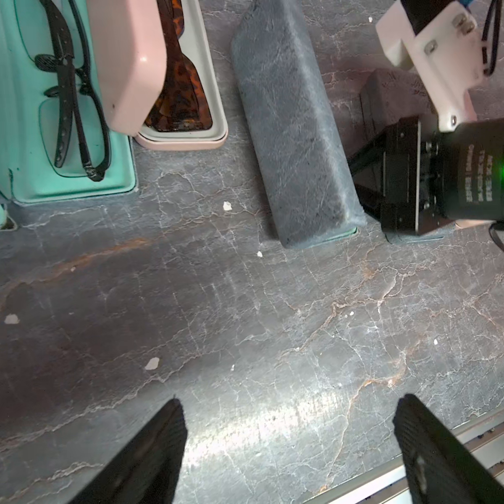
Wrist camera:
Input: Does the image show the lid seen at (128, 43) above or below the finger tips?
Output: Above.
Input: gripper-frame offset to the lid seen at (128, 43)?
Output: Left 8.1 cm, then up 11.1 cm, then forward 10.6 cm.
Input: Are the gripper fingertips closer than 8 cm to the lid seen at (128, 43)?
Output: No.
